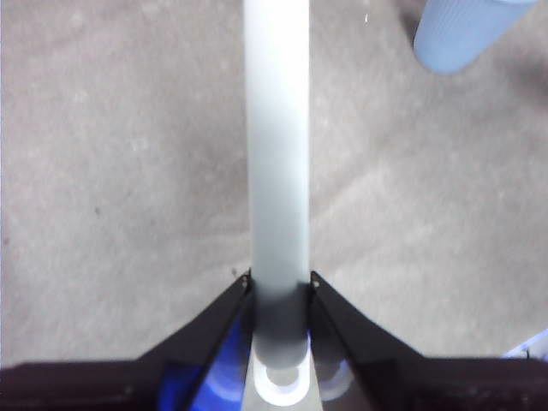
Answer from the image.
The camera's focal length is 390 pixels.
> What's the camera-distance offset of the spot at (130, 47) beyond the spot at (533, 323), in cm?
5.8 cm
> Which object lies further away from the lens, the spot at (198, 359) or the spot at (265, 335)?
The spot at (265, 335)
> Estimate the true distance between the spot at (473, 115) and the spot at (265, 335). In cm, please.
32.6 cm
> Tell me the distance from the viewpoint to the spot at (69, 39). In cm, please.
36.8 cm
